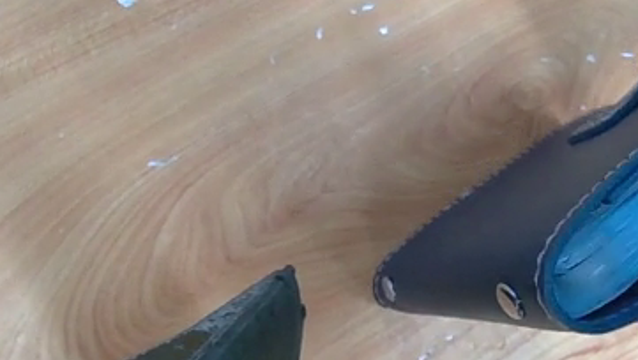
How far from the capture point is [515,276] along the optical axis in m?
0.131

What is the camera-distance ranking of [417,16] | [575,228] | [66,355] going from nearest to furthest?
[575,228], [66,355], [417,16]

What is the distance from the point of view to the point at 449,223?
18.7 cm

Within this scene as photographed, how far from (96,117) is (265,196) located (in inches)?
1.73

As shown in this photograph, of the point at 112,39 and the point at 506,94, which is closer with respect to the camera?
the point at 112,39

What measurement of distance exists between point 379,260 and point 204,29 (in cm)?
7.5

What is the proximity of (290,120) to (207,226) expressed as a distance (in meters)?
0.035

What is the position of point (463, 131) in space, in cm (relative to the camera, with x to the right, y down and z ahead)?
(4.2, -1.4, 21.8)

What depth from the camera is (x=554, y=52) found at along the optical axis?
0.743 ft

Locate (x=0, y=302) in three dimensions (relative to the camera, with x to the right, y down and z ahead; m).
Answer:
(-0.070, 0.028, 0.190)

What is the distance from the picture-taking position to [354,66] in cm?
21.2

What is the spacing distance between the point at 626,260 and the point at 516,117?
0.104m

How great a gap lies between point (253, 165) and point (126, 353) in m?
0.055

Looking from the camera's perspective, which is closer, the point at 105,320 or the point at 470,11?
the point at 105,320

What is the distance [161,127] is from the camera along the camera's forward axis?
0.200m

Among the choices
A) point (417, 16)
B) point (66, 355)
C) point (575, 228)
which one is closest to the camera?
point (575, 228)

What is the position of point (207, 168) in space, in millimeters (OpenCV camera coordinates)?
(-27, -3, 202)

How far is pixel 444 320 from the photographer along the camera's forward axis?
213 mm

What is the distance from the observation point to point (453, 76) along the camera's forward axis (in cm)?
21.8

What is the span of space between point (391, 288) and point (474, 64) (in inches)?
2.80

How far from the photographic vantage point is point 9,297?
0.624ft

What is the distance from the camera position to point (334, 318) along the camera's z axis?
20.7cm

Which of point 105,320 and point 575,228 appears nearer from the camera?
point 575,228
